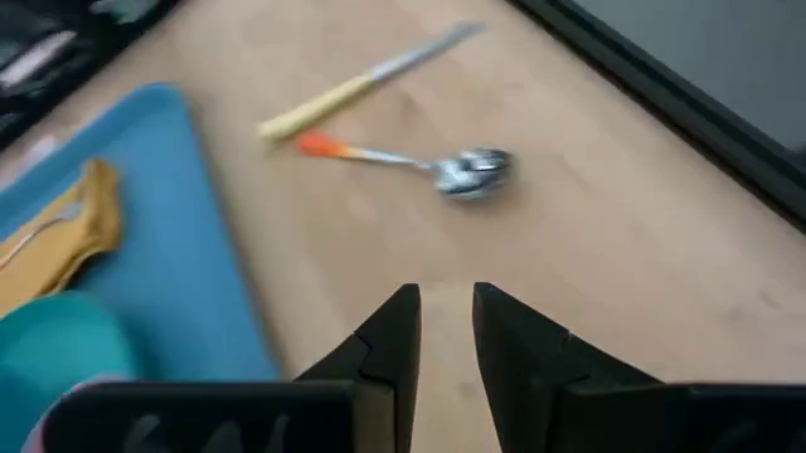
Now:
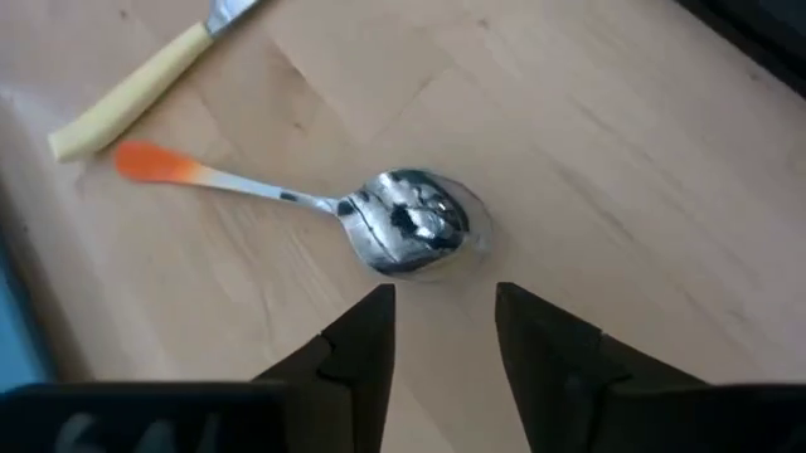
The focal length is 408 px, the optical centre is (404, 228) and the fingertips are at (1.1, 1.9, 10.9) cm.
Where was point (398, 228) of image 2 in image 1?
[466, 171]
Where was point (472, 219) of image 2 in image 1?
[508, 170]
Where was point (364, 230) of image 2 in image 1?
[445, 175]
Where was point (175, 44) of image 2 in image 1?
[344, 86]
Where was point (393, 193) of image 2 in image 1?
[467, 155]
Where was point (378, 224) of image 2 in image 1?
[454, 171]
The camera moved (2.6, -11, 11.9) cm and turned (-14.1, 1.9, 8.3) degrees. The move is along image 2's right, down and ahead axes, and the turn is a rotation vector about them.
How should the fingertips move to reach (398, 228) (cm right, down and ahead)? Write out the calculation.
Match in image 1: (466, 171)
Lens distortion: small
With the camera's turn undone = (466, 171) rotated by (14.1, -1.9, -8.3) degrees = (439, 55)
Shift in y = 55 - 228 = -173 px
Pixels from centre = 55 - 228 = -173 px
Depth = (focal length * move down - pixels from centre * move ahead) / shift = (408 * (-11) - (-173) * 11.9) / (-173) = (-4488 - (-2058.7)) / (-173) = -2429.3 / (-173) = 14.0 cm
Right of the camera = (x - centre x) * depth / focal length = (398 - 404) * 14.0 / 408 = -0.2 cm
Down from the camera = (y - centre y) * depth / focal length = (228 - 228) * 14.0 / 408 = 0.0 cm
Offset = (right, down, depth) - fingertips = (-0.2, 0.0, 14.0) - (1.1, 1.9, 10.9) = (-1.3, -1.9, 3.1) cm
Between the fingers? no
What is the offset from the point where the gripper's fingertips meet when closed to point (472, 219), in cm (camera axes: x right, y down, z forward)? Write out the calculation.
Match in image 1: (508, 170)
Lens distortion: small
With the camera's turn undone = (508, 170) rotated by (14.1, -1.9, -8.3) degrees = (483, 48)
Shift in y = 48 - 219 = -171 px
Pixels from centre = 48 - 228 = -180 px
Depth = (focal length * move down - pixels from centre * move ahead) / shift = (408 * (-11) - (-180) * 11.9) / (-171) = (-4488 - (-2142)) / (-171) = -2346 / (-171) = 13.7 cm
Right of the camera = (x - centre x) * depth / focal length = (472 - 404) * 13.7 / 408 = 2.3 cm
Down from the camera = (y - centre y) * depth / focal length = (219 - 228) * 13.7 / 408 = -0.3 cm
Offset = (right, down, depth) - fingertips = (2.3, -0.3, 13.7) - (1.1, 1.9, 10.9) = (1.2, -2.2, 2.8) cm
Between the fingers? no
